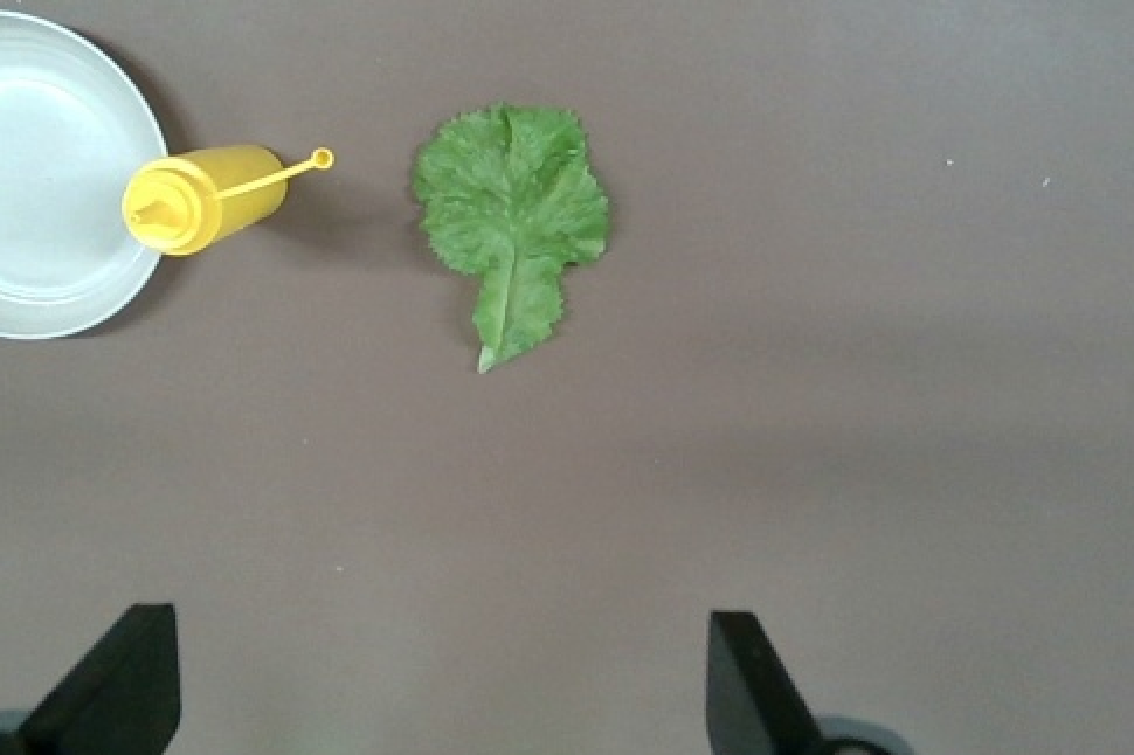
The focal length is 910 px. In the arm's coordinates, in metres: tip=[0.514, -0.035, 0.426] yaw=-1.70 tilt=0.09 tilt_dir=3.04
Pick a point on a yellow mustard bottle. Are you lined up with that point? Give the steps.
Yellow mustard bottle: at (202, 199)
Going straight down, the gripper lands at: (485, 265)
Error right in the image: about -0.130 m
Error up in the image: about 0.054 m
Image right, in the arm's axes = (cos(yaw), sin(yaw)) = (cos(-1.70), sin(-1.70)) = (-0.129, -0.992)
Image up, in the arm's axes = (-sin(yaw), cos(yaw)) = (0.992, -0.129)
Move = error right * image right + error up * image up = -0.130 * (-0.129, -0.992) + 0.054 * (0.992, -0.129) = (0.070, 0.122) m
Target = tip + move = (0.514, -0.035) + (0.070, 0.122) = (0.584, 0.087) m
Distance to move = sqrt(0.070^2 + 0.122^2) = 0.141 m
Lined up (within 0.02 m)? 0.141 >= 0.02, so no
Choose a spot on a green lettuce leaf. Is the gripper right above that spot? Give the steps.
Green lettuce leaf: at (510, 218)
Going straight down, the gripper lands at: (485, 265)
Error right in the image: about 0.015 m
Error up in the image: about 0.028 m
Image right, in the arm's axes = (cos(yaw), sin(yaw)) = (cos(-1.70), sin(-1.70)) = (-0.129, -0.992)
Image up, in the arm's axes = (-sin(yaw), cos(yaw)) = (0.992, -0.129)
Move = error right * image right + error up * image up = 0.015 * (-0.129, -0.992) + 0.028 * (0.992, -0.129) = (0.026, -0.018) m
Target = tip + move = (0.514, -0.035) + (0.026, -0.018) = (0.540, -0.053) m
Distance to move = sqrt(0.026^2 + (-0.018)^2) = 0.032 m
Lined up (within 0.02 m)? 0.032 >= 0.02, so no
